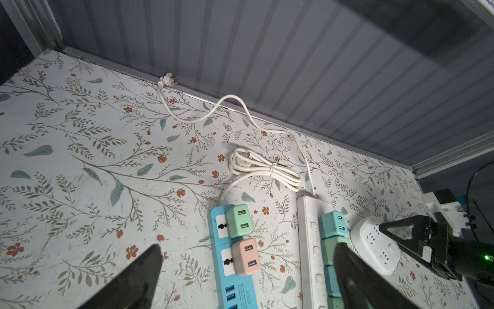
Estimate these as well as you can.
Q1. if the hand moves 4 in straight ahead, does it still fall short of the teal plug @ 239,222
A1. Yep

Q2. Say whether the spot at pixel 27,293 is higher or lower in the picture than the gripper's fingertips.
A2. The spot at pixel 27,293 is lower in the picture.

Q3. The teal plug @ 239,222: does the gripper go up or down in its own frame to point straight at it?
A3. In the gripper's frame, the vertical direction toward the teal plug @ 239,222 is down.

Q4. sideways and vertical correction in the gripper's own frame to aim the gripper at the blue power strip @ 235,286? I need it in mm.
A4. Move the gripper 15 mm left and 191 mm down.

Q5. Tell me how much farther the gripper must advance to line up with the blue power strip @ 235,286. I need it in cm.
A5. Still 8.6 cm.

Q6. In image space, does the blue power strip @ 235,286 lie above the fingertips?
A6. Nope.

